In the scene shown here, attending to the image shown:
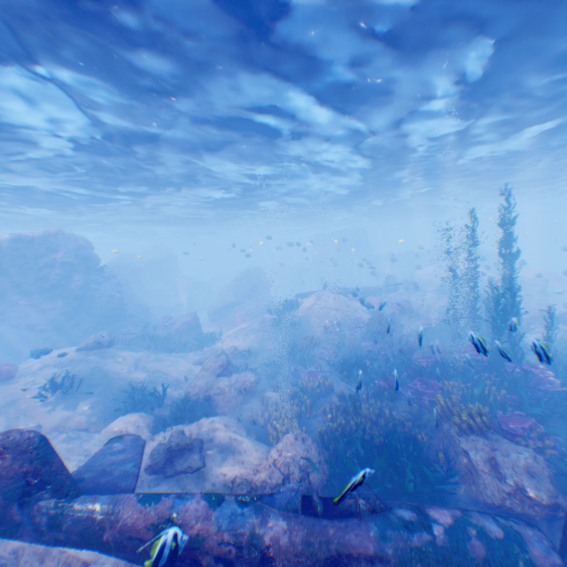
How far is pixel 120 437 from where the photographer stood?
755 cm

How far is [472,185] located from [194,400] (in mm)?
31879

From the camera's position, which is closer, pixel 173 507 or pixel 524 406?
pixel 173 507

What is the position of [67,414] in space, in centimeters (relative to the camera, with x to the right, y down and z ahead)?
(-861, 521, 1131)

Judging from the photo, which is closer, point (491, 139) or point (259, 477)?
point (259, 477)

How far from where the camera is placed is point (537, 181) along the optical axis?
28734mm

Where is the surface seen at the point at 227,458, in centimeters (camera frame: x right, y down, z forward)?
(-168, 522, 845)

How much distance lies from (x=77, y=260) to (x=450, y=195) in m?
37.7

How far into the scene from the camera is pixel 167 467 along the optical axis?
26.4ft

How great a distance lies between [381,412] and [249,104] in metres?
13.2

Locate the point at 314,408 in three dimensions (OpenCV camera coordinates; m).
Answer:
(1.34, 5.36, 12.12)

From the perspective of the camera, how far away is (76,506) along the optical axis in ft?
16.8

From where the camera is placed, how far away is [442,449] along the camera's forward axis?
8.15 meters

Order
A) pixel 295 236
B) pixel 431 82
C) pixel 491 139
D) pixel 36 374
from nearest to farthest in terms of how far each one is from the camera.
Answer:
pixel 431 82 → pixel 36 374 → pixel 491 139 → pixel 295 236

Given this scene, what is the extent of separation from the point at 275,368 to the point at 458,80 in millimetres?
15851

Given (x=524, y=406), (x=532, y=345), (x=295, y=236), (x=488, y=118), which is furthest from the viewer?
(x=295, y=236)

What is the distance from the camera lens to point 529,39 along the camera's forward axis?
887 cm

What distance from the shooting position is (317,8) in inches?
285

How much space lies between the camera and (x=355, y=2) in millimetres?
7148

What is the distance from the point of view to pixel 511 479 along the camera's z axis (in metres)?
6.79

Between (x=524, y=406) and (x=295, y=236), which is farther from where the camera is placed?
(x=295, y=236)

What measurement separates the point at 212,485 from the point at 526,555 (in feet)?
22.2

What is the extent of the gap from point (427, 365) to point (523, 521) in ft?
26.0
